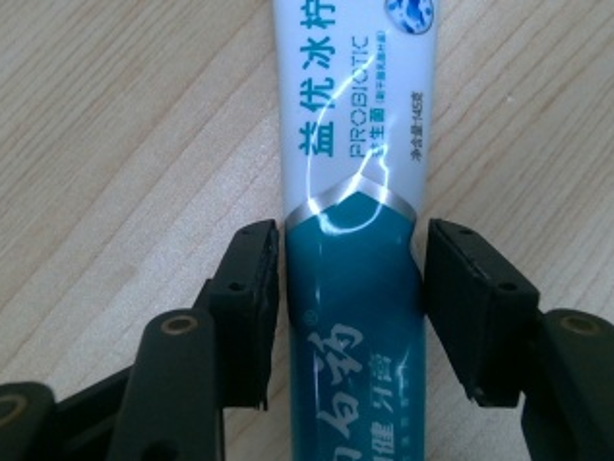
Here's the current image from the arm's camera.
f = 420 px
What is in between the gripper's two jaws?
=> A toothpaste tube
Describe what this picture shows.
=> A white and teal toothpaste tube with Chinese writing lies on a light wood-grain surface between the black jaws of a gripper.
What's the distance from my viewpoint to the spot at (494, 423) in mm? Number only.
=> 118
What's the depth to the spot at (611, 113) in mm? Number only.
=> 114
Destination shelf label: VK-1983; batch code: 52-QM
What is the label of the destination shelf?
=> The destination shelf label is VK-1983.
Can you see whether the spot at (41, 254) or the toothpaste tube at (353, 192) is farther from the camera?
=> spot at (41, 254)
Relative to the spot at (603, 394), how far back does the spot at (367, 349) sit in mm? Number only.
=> 29
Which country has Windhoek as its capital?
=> Namibia
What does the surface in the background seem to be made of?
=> It looks like pale wood or a wood-grain laminate.
